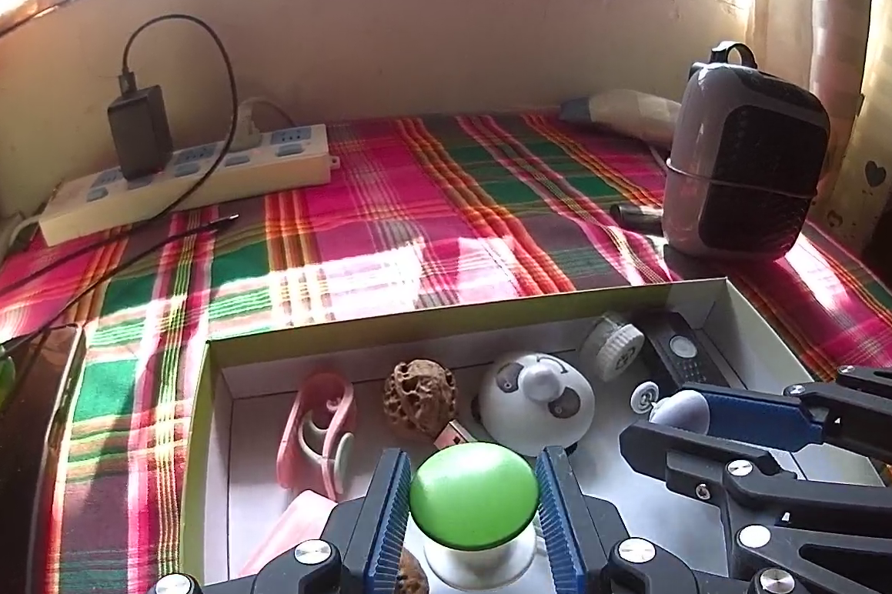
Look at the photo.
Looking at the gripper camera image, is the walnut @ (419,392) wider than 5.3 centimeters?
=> No.
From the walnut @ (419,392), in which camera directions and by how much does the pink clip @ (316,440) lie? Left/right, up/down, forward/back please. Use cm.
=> left by 3.6, then down by 1.7, then back by 0.5
